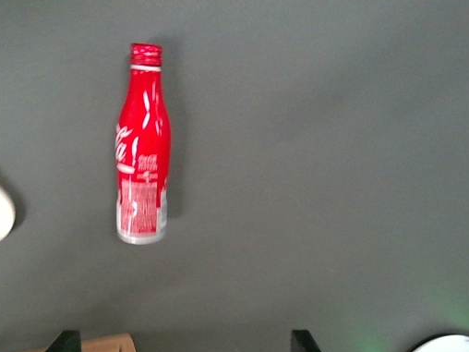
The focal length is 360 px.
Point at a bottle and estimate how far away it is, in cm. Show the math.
Location: (143, 133)
Endpoints: (143, 43), (143, 243)
Size in the image = 243 − 43 = 200 px
Actual size ≈ 18.3 cm
Depth = focal length × actual size ÷ size in the image = 360 × 18.3 ÷ 200 = 32.9 cm
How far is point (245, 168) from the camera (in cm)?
40.2
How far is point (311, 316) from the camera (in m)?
0.51
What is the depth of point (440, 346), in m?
0.56
